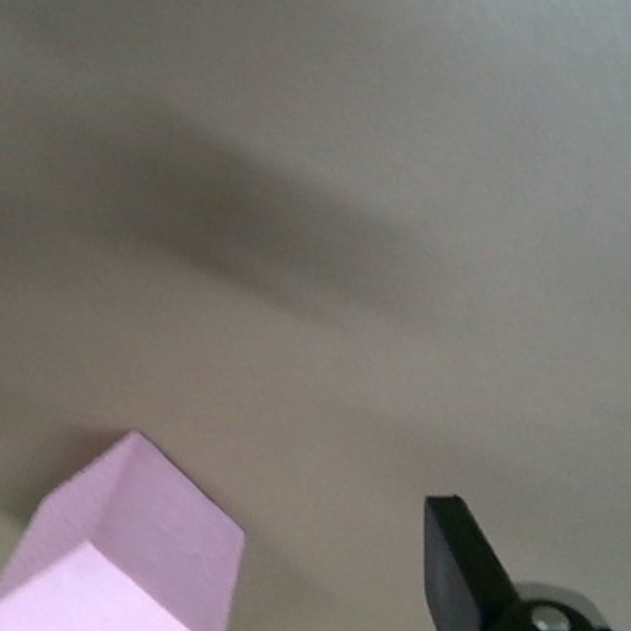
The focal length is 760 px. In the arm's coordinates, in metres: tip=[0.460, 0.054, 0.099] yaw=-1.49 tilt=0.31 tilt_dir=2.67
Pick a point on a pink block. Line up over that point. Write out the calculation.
Pink block: pixel (113, 594)
Spot straight below the gripper: (270, 294)
Gap right in the image ≈ -0.044 m
Gap up in the image ≈ -0.087 m
Image right, in the arm's axes = (cos(yaw), sin(yaw)) = (cos(-1.49), sin(-1.49)) = (0.081, -0.997)
Image up, in the arm's axes = (-sin(yaw), cos(yaw)) = (0.997, 0.081)
Move = gap right · image right + gap up · image up = -0.044 · (0.081, -0.997) + (-0.087) · (0.997, 0.081) = (-0.090, 0.037) m
Target = tip + move = (0.460, 0.054) + (-0.090, 0.037) = (0.370, 0.091) m
Length of the move = √((-0.090)² + 0.037²) = 0.097 m
Lined up before the move (within 0.02 m)? 0.097 ≥ 0.02, so no
